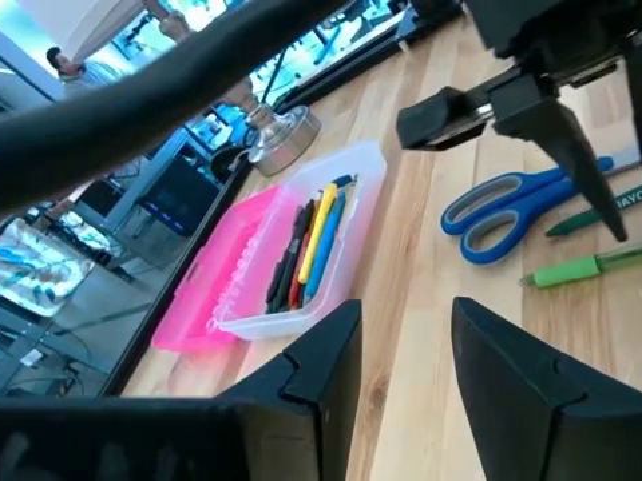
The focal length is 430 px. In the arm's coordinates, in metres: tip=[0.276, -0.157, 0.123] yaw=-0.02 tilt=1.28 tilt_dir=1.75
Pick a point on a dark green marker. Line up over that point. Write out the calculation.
Dark green marker: pixel (634, 199)
Spot straight below the gripper: below the picture
Gap right in the picture ≈ 0.090 m
Gap up in the picture ≈ 0.140 m
Picture right, in the arm's axes = (cos(yaw), sin(yaw)) = (cos(-0.02), sin(-0.02)) = (1.000, -0.020)
Picture up, in the arm's axes = (-sin(yaw), cos(yaw)) = (0.020, 1.000)
Move = gap right × picture right + gap up × picture up = 0.090 × (1.000, -0.020) + 0.140 × (0.020, 1.000) = (0.093, 0.138) m
New position = tip + move = (0.276, -0.157) + (0.093, 0.138) = (0.369, -0.019) m
Length of the move = √(0.093² + 0.138²) = 0.166 m
Lined up already (within 0.02 m)? 0.166 ≥ 0.02, so no
